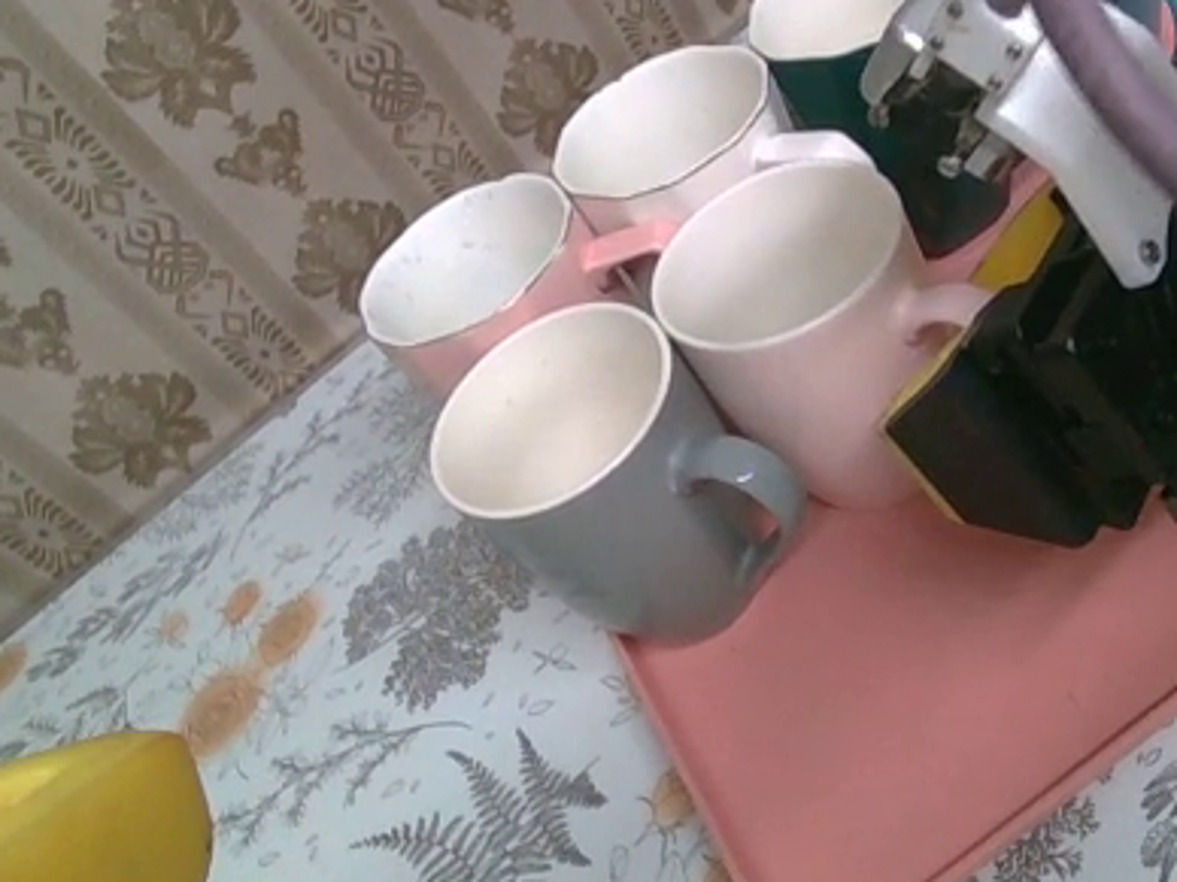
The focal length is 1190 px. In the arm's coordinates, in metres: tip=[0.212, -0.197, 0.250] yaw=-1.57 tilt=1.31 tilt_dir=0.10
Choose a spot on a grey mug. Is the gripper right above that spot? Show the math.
Grey mug: at (650, 528)
Spot straight below the gripper: below the picture
Offset right in the picture ≈ -0.101 m
Offset up in the picture ≈ 0.172 m
Picture right, in the arm's axes = (cos(yaw), sin(yaw)) = (cos(-1.57), sin(-1.57)) = (0.001, -1.000)
Picture up, in the arm's axes = (-sin(yaw), cos(yaw)) = (1.000, 0.001)
Move = offset right × picture right + offset up × picture up = -0.101 × (0.001, -1.000) + 0.172 × (1.000, 0.001) = (0.172, 0.101) m
Target = tip + move = (0.212, -0.197) + (0.172, 0.101) = (0.384, -0.096) m
Length of the move = √(0.172² + 0.101²) = 0.199 m
Lined up (within 0.02 m)? 0.199 ≥ 0.02, so no
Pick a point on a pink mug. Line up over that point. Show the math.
Pink mug: at (495, 256)
Spot straight below the gripper: below the picture
Offset right in the picture ≈ -0.159 m
Offset up in the picture ≈ 0.295 m
Picture right, in the arm's axes = (cos(yaw), sin(yaw)) = (cos(-1.57), sin(-1.57)) = (0.001, -1.000)
Picture up, in the arm's axes = (-sin(yaw), cos(yaw)) = (1.000, 0.001)
Move = offset right × picture right + offset up × picture up = -0.159 × (0.001, -1.000) + 0.295 × (1.000, 0.001) = (0.295, 0.159) m
Target = tip + move = (0.212, -0.197) + (0.295, 0.159) = (0.507, -0.038) m
Length of the move = √(0.295² + 0.159²) = 0.335 m
Lined up before the move (within 0.02 m)? 0.335 ≥ 0.02, so no
